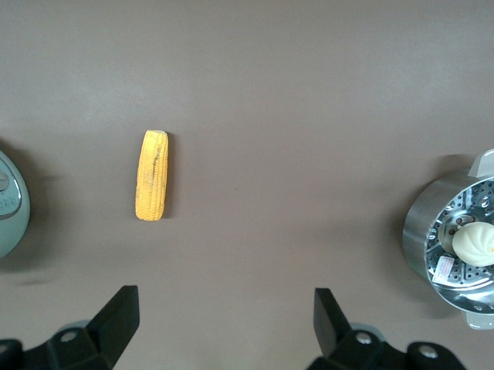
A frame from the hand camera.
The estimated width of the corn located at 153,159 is 48 mm.
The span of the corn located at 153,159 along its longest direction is 151 mm.
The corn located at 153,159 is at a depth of 487 mm.
